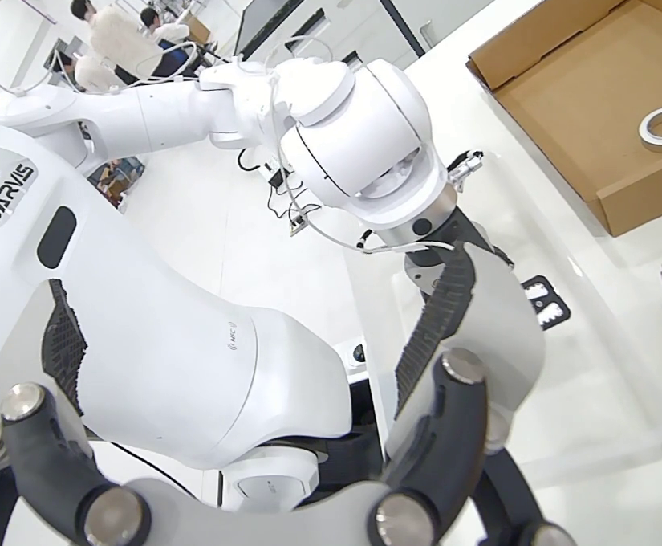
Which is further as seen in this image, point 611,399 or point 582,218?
point 582,218

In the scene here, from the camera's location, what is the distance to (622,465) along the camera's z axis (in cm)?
32.7

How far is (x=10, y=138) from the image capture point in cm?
30.6

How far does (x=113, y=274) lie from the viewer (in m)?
0.345

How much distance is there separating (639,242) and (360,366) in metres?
0.651

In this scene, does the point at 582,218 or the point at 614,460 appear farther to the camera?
the point at 582,218

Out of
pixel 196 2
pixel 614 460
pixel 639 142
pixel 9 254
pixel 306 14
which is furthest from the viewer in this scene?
pixel 196 2

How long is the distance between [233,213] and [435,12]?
1.815m

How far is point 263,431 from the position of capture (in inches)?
18.02

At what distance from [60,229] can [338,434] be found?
434 millimetres

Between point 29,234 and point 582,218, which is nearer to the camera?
point 29,234

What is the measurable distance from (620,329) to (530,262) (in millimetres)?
107

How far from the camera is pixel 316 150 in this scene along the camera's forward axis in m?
0.281

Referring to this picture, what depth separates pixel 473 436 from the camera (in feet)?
0.234

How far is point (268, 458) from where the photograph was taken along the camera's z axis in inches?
19.30

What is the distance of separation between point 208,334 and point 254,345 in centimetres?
6.8

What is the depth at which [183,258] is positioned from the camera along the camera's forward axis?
2.684 meters

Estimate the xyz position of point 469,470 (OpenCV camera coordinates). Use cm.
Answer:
(2.2, 3.3, 6.8)

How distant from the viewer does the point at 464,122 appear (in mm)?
607

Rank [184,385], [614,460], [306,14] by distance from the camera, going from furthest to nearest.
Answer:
1. [306,14]
2. [184,385]
3. [614,460]

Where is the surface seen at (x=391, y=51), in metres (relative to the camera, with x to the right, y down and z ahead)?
(0.142, -0.534, 0.939)

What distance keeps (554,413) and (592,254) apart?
0.527 ft

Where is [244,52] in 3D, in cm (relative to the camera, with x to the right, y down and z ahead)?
(-21.3, -53.4, 89.4)
